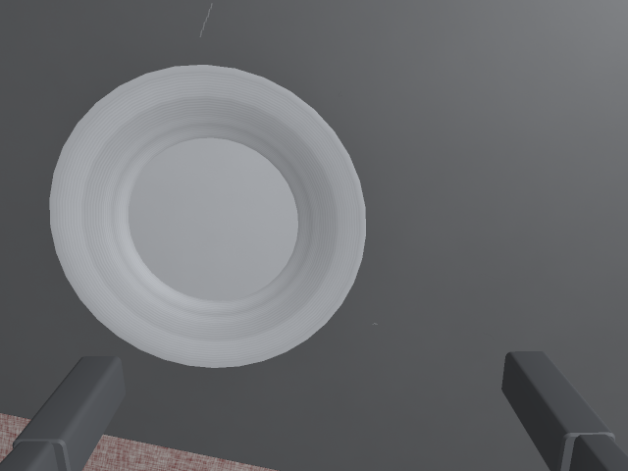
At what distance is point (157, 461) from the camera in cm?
119.3

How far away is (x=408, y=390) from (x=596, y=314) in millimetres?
120

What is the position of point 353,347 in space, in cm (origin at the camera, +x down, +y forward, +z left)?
(6.7, 30.5, -2.4)

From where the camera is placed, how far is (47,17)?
24.8 centimetres

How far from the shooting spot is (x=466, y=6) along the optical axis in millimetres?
251

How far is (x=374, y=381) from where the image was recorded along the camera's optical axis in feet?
1.025

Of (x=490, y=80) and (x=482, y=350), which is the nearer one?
(x=490, y=80)

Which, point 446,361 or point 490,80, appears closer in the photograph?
point 490,80

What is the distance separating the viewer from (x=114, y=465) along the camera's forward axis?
1.194m

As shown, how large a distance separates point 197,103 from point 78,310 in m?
0.141

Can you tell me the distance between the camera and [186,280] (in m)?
0.286

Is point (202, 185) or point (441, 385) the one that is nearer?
point (202, 185)

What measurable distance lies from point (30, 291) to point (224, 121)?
0.150 metres

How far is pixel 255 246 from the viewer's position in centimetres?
28.1

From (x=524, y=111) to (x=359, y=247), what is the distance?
0.112m

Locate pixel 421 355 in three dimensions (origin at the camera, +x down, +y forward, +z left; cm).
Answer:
(7.3, 30.8, -6.5)

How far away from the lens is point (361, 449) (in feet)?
1.073
